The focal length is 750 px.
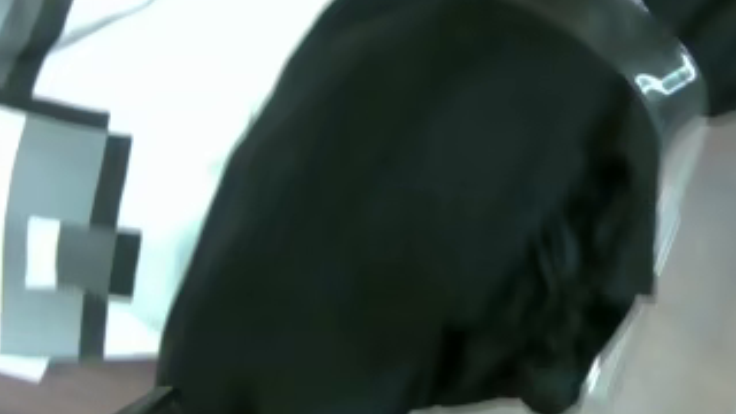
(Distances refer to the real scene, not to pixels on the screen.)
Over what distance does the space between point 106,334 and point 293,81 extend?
9.1cm

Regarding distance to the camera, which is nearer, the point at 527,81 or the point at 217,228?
the point at 527,81

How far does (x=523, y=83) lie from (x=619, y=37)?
0.02 m

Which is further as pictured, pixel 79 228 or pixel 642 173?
pixel 79 228

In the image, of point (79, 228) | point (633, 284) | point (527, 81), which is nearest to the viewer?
point (527, 81)

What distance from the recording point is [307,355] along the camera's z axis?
13.1 centimetres

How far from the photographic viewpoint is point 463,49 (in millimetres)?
133

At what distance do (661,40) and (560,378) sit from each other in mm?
76

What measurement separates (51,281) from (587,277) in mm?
137

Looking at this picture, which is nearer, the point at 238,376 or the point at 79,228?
the point at 238,376

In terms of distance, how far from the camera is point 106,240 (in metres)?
0.20

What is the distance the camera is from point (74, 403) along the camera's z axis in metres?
0.25

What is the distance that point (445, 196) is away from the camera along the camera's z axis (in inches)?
5.03

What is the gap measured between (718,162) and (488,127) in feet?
0.71

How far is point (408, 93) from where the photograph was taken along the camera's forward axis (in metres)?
0.14

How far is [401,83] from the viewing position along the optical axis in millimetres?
137

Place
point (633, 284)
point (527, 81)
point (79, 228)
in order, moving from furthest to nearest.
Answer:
1. point (79, 228)
2. point (633, 284)
3. point (527, 81)

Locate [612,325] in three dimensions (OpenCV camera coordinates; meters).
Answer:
(0.054, 0.026, 0.161)

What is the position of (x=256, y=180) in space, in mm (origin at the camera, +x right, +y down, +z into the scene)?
(-21, -6, 156)

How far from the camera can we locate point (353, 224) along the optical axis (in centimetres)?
13.4

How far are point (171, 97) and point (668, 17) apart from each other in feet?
0.44

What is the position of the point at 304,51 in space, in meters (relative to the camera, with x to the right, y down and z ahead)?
(-0.014, -0.036, 0.175)

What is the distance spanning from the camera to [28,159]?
0.648 feet
